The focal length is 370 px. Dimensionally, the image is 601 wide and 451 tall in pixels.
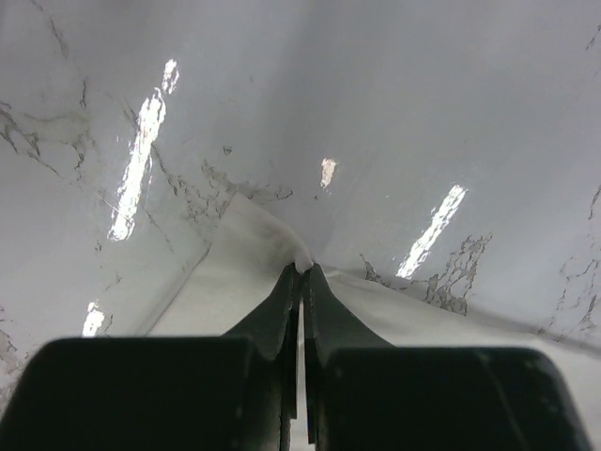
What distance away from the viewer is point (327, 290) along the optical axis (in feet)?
0.367

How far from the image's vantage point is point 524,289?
174mm

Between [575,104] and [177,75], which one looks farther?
[575,104]

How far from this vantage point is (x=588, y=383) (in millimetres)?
216

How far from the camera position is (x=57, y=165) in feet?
0.397

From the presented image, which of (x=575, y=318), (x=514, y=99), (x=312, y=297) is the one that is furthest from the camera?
(x=575, y=318)

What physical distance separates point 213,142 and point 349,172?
4.9cm

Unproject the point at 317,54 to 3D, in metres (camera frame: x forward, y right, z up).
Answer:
(0.115, 0.004, 0.054)

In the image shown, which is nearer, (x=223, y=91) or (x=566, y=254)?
(x=223, y=91)

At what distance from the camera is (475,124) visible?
0.132 metres

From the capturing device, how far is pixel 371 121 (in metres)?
0.127

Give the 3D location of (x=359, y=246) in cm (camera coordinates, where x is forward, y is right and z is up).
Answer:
(15.1, 2.2, -0.8)

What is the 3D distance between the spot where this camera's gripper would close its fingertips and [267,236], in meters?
0.021

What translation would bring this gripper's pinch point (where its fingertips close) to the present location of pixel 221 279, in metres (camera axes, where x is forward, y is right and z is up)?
(0.001, -0.033, -0.003)

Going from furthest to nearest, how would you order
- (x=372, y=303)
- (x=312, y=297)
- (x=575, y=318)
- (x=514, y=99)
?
(x=575, y=318) > (x=372, y=303) > (x=514, y=99) > (x=312, y=297)

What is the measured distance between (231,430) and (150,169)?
111 millimetres

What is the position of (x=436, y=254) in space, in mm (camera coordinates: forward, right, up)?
(158, 56, -12)

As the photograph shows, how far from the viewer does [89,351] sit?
0.034m

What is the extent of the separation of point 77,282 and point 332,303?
106 mm

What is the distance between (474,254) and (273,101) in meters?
0.107

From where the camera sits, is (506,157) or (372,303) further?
(372,303)

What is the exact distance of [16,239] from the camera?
13.2 centimetres

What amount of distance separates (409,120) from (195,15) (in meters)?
0.076

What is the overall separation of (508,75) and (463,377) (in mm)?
126

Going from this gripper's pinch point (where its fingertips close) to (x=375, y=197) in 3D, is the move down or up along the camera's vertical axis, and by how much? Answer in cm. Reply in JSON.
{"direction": "up", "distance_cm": 3.0}

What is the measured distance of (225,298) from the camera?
0.155 metres

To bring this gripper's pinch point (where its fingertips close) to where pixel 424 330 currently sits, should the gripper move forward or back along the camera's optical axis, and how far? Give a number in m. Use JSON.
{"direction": "forward", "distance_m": 0.028}
